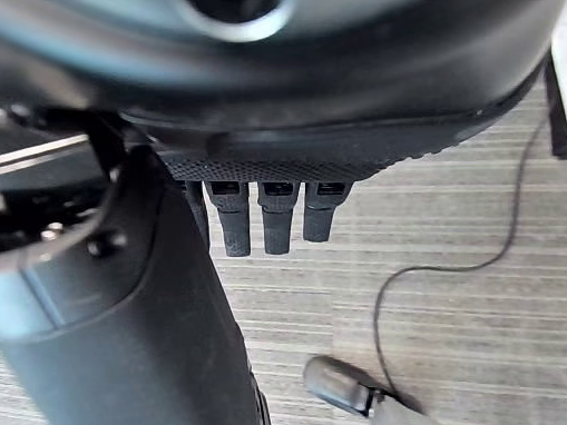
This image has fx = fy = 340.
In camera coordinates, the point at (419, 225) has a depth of 66.6 cm.
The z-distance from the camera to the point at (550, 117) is 63.6 cm.
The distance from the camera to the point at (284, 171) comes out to 9.0 cm.
